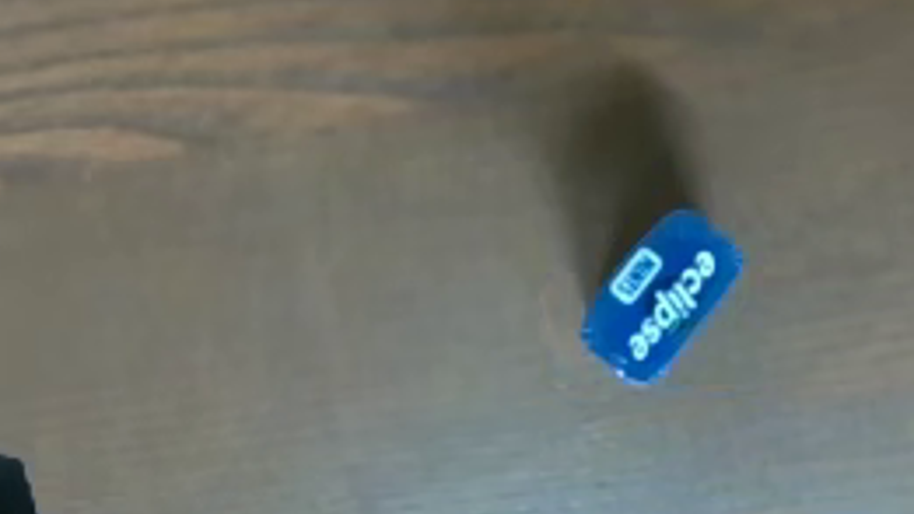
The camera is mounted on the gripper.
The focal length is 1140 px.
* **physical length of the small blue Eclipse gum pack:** 3.8 cm
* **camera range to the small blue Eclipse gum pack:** 25.7 cm
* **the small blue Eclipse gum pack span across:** 2.3 cm
